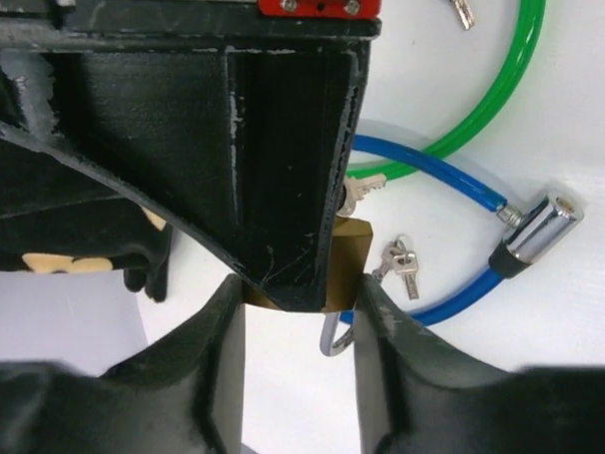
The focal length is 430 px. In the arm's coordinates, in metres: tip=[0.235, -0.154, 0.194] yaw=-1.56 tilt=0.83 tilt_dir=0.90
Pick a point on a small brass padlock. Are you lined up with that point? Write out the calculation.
Small brass padlock: at (351, 259)
Where the gripper would land if it went straight down: (486, 169)
Error right in the picture ≈ 0.021 m (as if seen from straight overhead; perspective puts the point's pixel left of the landing spot)
Error up in the picture ≈ 0.016 m (as if seen from straight overhead; perspective puts the point's pixel below the landing spot)
Picture right, in the arm's axes = (cos(yaw), sin(yaw)) = (cos(-1.56), sin(-1.56)) = (0.011, -1.000)
Picture up, in the arm's axes = (-sin(yaw), cos(yaw)) = (1.000, 0.011)
Move = error right × picture right + error up × picture up = 0.021 × (0.011, -1.000) + 0.016 × (1.000, 0.011) = (0.016, -0.021) m
Goal = tip + move = (0.235, -0.154) + (0.016, -0.021) = (0.251, -0.175) m
Distance to move = √(0.016² + (-0.021)²) = 0.026 m
Lined up (within 0.02 m)? 0.026 ≥ 0.02, so no
